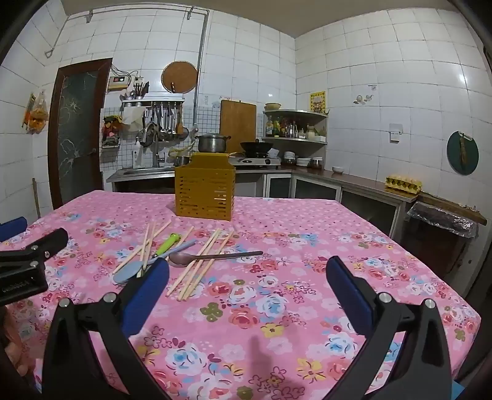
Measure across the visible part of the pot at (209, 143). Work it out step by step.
Physical span ≈ 23.6 cm
Edge pixels: (198, 142), (226, 143)
Span in the image = √((226 − 198)² + (143 − 142)²) = 28 px
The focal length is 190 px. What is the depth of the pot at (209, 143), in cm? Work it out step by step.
Depth = focal length × physical span ÷ span in the image = 190 × 23.6 ÷ 28 = 160.1 cm
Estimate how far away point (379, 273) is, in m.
0.261
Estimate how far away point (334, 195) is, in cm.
132.7
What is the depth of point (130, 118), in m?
1.234
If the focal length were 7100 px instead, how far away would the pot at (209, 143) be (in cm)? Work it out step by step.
Depth = focal length × physical span ÷ span in the image = 7100 × 23.6 ÷ 28 = 5984.3 cm
